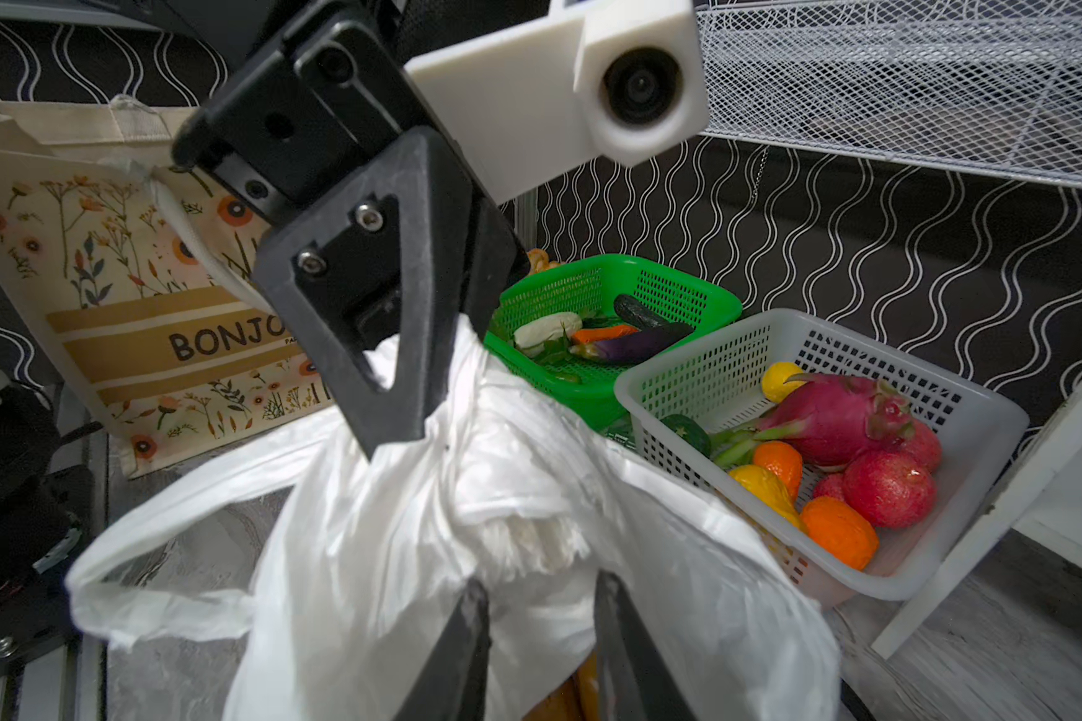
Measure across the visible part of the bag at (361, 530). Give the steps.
Physical size ≈ 16.7 cm
Endpoints: (108, 530), (751, 530)
Size in pixels = 751 − 108 = 643 px
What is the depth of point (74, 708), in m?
0.274
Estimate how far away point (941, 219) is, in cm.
44.4
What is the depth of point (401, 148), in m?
0.110
